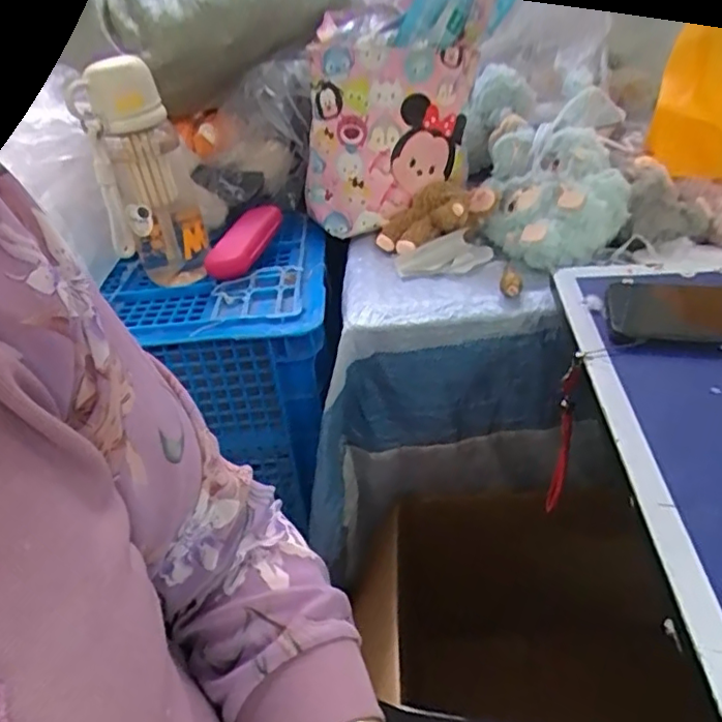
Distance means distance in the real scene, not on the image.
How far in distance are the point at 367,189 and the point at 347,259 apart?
0.258 feet

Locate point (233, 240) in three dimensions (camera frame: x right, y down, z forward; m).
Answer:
(-0.136, -0.129, 0.671)

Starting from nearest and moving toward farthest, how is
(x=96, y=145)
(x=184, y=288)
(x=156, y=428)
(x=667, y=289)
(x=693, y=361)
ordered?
(x=156, y=428) < (x=693, y=361) < (x=667, y=289) < (x=96, y=145) < (x=184, y=288)

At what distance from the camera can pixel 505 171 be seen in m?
0.75

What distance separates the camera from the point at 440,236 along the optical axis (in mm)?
657

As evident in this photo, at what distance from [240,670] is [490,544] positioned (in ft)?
1.70

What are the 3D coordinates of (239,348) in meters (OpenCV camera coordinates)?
(-0.120, -0.013, 0.621)

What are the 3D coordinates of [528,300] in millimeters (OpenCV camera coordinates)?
(162, -59, 609)

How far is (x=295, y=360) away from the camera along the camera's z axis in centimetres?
63.1

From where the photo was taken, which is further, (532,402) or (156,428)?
(532,402)

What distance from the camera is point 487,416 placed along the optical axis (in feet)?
2.13

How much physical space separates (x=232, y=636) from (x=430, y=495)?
15.53 inches

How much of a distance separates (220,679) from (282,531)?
83 millimetres

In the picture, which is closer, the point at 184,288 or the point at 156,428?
the point at 156,428

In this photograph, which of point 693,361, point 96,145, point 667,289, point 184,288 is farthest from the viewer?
point 184,288

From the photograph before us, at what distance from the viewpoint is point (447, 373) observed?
2.024ft

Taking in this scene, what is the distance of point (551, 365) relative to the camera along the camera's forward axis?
620 mm

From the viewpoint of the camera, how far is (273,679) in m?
0.30

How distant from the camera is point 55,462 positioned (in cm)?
22.8

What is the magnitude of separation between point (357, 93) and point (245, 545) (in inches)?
19.22

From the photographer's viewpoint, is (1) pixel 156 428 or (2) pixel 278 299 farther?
(2) pixel 278 299

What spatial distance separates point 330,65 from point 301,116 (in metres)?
0.09

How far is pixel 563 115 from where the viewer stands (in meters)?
0.71
